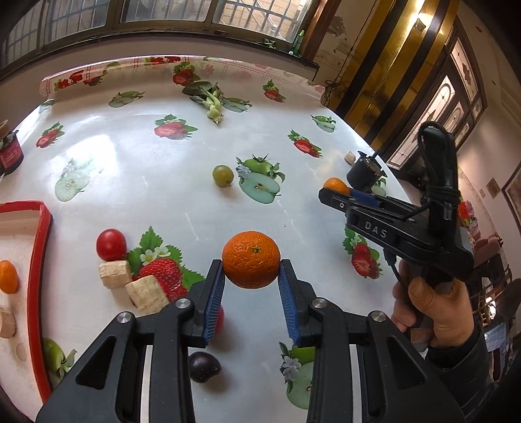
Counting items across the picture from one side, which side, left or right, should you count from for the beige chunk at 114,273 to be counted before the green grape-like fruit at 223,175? left
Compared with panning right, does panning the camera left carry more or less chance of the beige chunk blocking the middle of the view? more
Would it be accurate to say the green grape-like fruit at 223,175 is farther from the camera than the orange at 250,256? yes
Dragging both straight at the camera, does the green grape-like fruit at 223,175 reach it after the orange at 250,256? yes
